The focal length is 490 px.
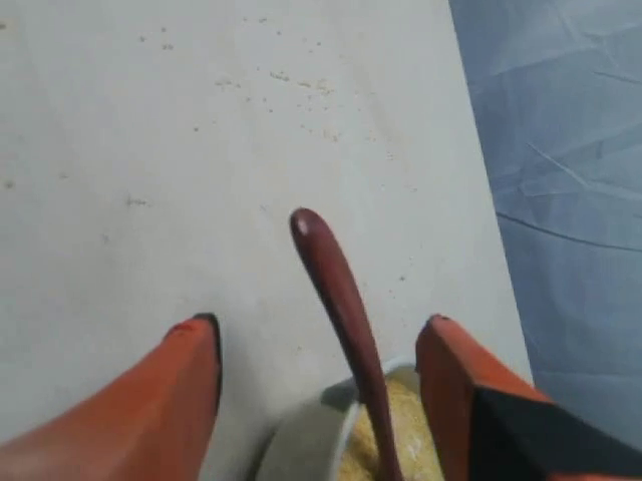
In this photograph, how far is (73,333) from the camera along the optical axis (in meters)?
0.148

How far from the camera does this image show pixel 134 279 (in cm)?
16.6

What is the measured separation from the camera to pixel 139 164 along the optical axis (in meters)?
0.173

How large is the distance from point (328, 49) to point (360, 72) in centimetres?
3.5

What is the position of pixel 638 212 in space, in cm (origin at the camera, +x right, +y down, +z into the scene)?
(35.5, -0.6, 55.5)

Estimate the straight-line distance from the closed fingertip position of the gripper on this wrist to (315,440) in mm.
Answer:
60

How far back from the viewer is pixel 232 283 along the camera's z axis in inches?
7.93

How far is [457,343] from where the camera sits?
0.101 meters

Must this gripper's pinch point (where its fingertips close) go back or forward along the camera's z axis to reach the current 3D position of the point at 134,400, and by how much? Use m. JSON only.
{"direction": "back", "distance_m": 0.042}

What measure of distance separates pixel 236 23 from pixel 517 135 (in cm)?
46.2

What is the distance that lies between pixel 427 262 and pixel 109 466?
31.9 centimetres

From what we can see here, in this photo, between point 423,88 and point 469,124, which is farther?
point 469,124

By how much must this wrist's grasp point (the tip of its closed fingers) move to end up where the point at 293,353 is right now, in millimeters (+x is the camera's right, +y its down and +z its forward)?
(-14, 30, 108)

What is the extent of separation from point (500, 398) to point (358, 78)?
25.5 cm

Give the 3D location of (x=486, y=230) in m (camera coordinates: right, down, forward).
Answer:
(0.161, 0.013, 0.481)

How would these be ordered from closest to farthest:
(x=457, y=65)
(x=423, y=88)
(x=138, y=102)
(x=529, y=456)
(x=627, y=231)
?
(x=529, y=456) → (x=138, y=102) → (x=423, y=88) → (x=457, y=65) → (x=627, y=231)

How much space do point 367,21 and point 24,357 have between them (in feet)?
0.904

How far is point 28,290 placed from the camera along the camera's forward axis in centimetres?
13.9

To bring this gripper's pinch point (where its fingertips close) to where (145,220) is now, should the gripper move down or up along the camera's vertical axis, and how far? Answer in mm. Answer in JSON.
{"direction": "up", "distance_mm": 31}

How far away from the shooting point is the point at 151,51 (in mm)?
182

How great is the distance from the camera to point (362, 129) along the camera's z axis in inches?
11.97

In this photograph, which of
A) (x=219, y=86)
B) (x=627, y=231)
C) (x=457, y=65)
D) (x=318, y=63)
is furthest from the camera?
(x=627, y=231)

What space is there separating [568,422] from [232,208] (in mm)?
154

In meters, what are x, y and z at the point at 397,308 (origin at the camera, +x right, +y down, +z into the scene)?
(0.050, 0.058, 0.316)

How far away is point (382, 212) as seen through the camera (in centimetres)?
31.4

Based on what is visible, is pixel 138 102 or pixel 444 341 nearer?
pixel 444 341

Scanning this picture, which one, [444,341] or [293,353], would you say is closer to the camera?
[444,341]
